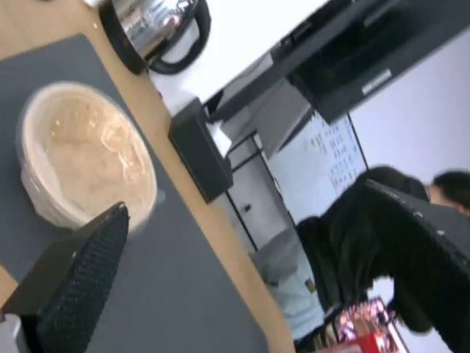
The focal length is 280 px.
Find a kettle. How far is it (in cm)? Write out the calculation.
Location: (147, 14)
Opposite edges: (111, 43), (207, 5)
Apparent size = √((207 − 111)² + (43 − 5)²) = 103 px
Actual size ≈ 24.0 cm
Depth = focal length × actual size ÷ apparent size = 280 × 24.0 ÷ 103 = 65.2 cm
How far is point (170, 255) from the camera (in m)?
0.513
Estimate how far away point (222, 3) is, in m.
0.763
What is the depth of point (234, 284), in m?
0.773
